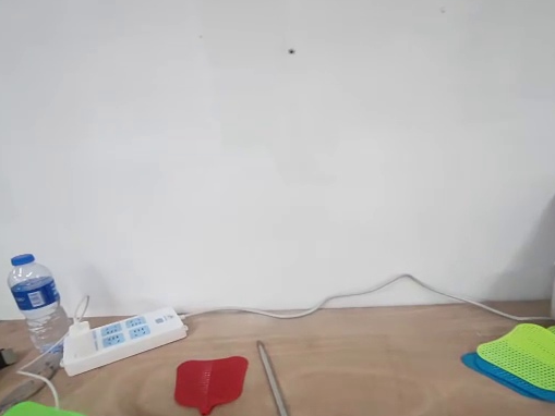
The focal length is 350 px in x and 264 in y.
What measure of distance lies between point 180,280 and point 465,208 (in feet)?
1.765

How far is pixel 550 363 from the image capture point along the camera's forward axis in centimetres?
47.9

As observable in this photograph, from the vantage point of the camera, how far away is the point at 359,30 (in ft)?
1.728

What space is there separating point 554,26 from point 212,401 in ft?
2.743

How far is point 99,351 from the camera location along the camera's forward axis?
54.9 cm

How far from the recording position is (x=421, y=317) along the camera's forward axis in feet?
2.084

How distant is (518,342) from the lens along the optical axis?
52.1 cm

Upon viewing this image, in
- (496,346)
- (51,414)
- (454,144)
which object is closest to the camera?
(51,414)

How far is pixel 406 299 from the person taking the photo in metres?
0.683

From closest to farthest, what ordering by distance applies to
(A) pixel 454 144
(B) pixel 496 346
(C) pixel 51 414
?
1. (C) pixel 51 414
2. (B) pixel 496 346
3. (A) pixel 454 144

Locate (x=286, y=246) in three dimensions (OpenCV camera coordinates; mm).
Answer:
(14, 93, 645)

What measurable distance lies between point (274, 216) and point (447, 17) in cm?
47.4

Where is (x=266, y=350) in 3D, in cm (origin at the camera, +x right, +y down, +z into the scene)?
(-2.0, 29.7, 55.7)

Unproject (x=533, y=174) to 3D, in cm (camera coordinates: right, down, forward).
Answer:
(41.1, -7.3, 60.2)

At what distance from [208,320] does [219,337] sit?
0.066m

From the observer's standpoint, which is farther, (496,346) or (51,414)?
(496,346)

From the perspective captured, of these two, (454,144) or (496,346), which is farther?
(454,144)

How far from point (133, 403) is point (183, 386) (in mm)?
68

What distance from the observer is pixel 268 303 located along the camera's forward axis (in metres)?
0.678

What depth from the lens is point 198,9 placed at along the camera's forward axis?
519 millimetres

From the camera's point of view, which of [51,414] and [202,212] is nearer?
[51,414]

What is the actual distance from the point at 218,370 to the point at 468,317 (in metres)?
0.432

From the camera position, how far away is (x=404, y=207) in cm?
62.1
